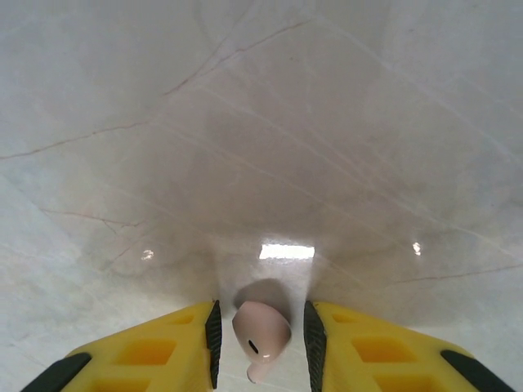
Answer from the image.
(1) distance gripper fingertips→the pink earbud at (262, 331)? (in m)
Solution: Looks like 0.006 m.
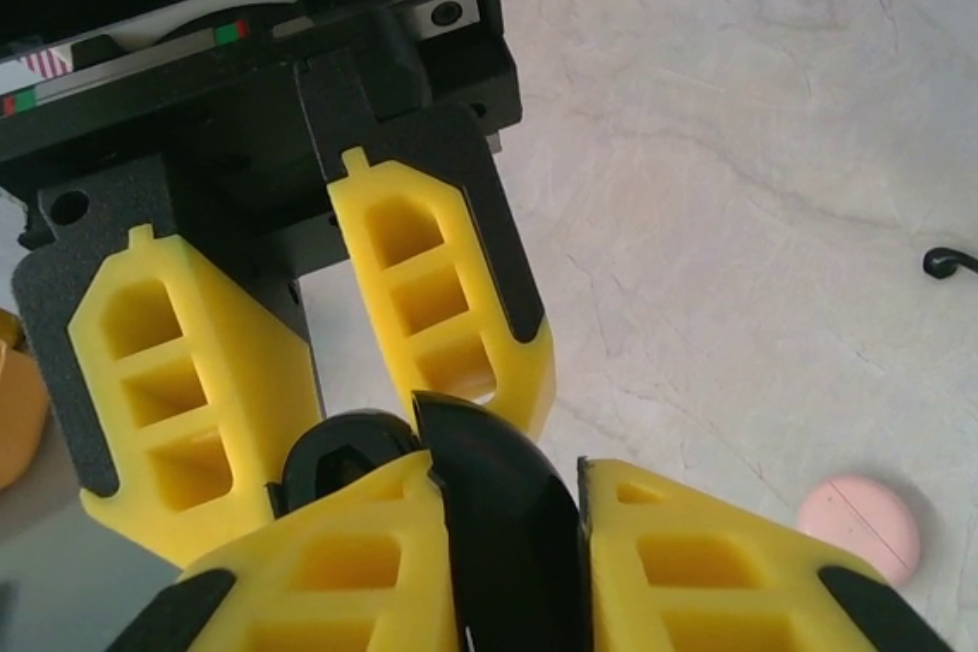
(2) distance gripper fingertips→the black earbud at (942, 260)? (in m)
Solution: Looks like 0.327 m.
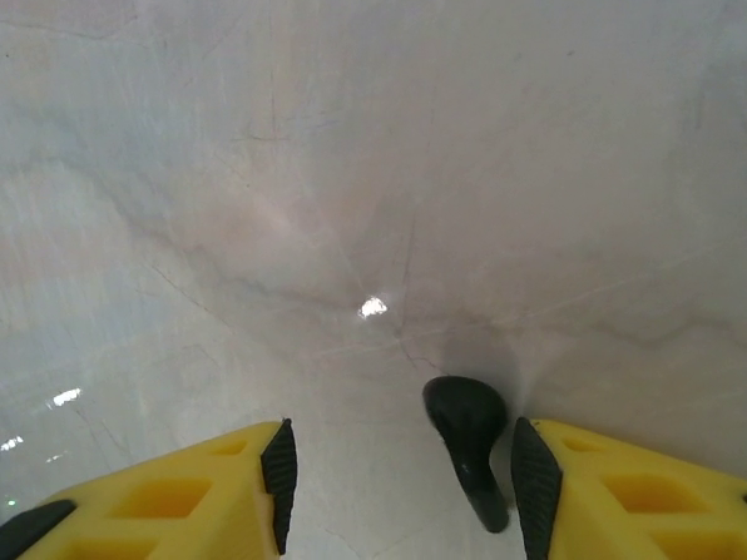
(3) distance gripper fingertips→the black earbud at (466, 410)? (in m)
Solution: Looks like 0.014 m.
